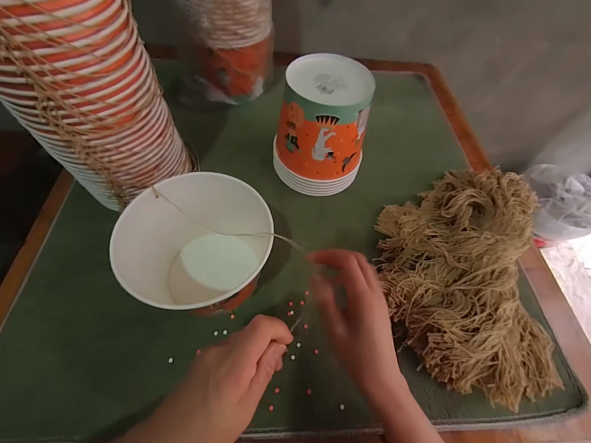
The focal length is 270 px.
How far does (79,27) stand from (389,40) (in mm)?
719

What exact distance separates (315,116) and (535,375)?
17.86 inches

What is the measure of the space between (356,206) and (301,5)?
546 mm

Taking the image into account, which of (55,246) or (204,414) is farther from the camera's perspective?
(55,246)

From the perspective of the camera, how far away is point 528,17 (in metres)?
0.659

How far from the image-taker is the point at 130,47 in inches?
11.86

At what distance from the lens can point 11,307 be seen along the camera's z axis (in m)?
0.361

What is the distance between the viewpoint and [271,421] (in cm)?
32.0

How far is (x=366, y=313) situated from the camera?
244mm

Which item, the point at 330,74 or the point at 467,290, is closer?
the point at 467,290

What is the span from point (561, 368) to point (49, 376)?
2.159 feet

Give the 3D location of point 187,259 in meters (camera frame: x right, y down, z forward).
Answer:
(-0.159, 0.056, 0.394)

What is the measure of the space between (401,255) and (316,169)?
193 millimetres

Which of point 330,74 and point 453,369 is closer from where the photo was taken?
point 453,369

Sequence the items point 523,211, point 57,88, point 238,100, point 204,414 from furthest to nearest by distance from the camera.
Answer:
point 238,100
point 523,211
point 57,88
point 204,414

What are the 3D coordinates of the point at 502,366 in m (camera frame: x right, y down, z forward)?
(0.255, 0.179, 0.330)

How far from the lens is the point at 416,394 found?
0.340 meters

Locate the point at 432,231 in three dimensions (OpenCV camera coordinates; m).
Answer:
(0.214, 0.016, 0.417)

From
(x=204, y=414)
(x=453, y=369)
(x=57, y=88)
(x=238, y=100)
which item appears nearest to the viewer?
(x=204, y=414)

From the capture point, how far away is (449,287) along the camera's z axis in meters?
0.364

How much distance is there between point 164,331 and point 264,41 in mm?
538

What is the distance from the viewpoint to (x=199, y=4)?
1.420ft

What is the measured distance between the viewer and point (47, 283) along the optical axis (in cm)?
37.3
